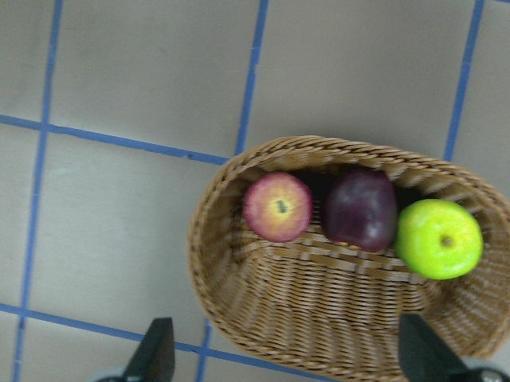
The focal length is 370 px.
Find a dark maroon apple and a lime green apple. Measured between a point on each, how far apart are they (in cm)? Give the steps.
Dark maroon apple: at (360, 203), depth ≈ 35.3 cm
Lime green apple: at (438, 240), depth ≈ 35.1 cm
Difference across the image ≈ 8.2 cm
Depth difference = 35.3 - 35.1 = 0.2 cm
Straight-line distance = √(difference across the image² + depth difference²) = √(8.2² + 0.2²) = 8.2 cm
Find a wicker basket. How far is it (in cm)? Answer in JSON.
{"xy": [311, 304], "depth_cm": 43.0}
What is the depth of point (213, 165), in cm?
44.1
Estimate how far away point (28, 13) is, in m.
0.432
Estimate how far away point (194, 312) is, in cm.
46.3
